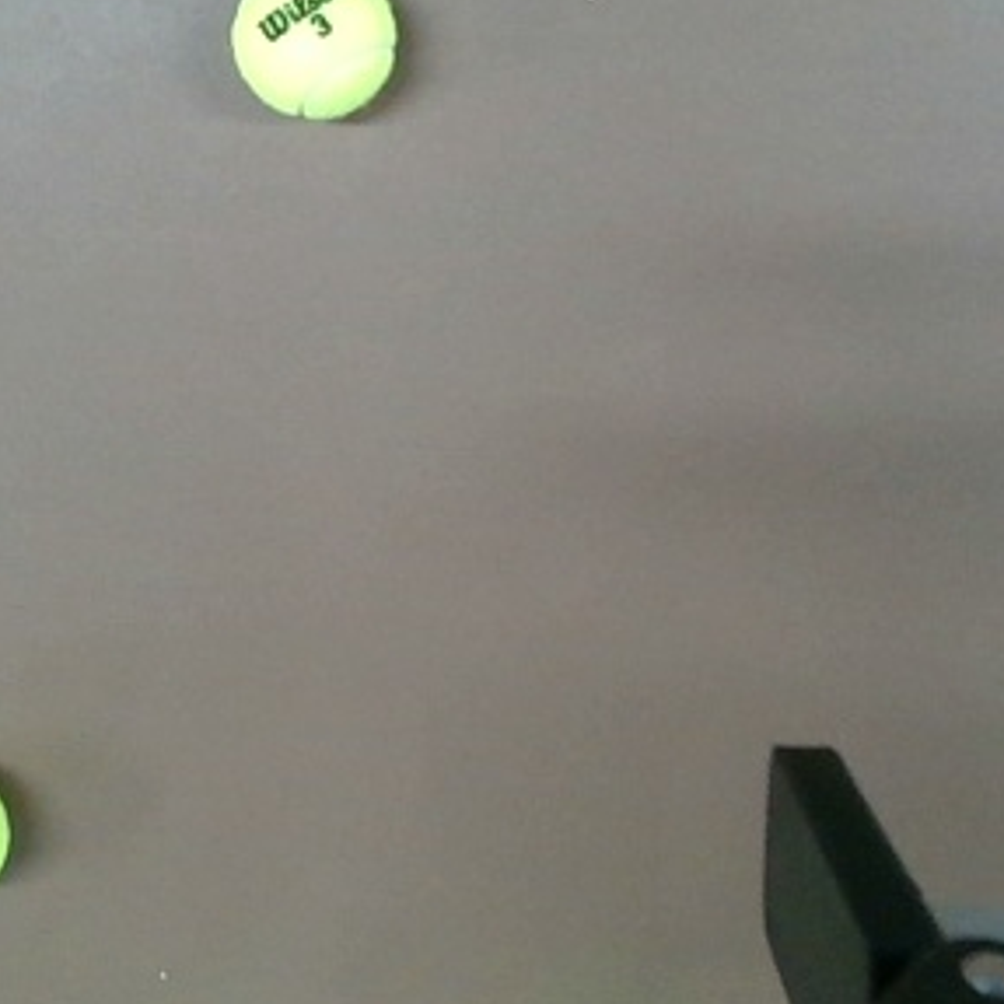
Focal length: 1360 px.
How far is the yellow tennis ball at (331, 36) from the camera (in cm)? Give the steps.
Real size ≈ 6.7 cm
Edges: (232, 36), (393, 36)
Apparent size = 393 − 232 = 161 px
Depth = focal length × real size / apparent size = 1360 × 6.7 / 161 = 56.6 cm
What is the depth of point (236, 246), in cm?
62.7
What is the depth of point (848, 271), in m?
0.62
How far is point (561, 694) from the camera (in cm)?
66.0
